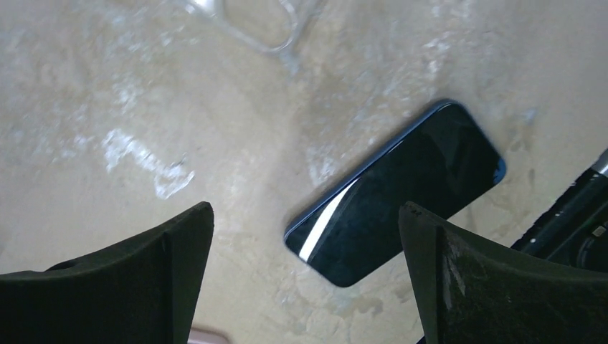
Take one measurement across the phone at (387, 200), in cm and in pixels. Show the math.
Physical size ≈ 14.7 cm
Edge pixels: (306, 262), (481, 131)
Size in pixels = √((481 − 306)² + (262 − 131)²) = 219 px
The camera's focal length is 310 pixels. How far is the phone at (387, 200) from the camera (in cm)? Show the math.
Distance = focal length × physical size / size in pixels = 310 × 14.7 / 219 = 20.8 cm
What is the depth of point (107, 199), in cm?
21.8
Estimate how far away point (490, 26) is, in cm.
17.1
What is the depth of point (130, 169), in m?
0.209
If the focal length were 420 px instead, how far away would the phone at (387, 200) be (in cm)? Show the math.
Distance = focal length × physical size / size in pixels = 420 × 14.7 / 219 = 28.2 cm
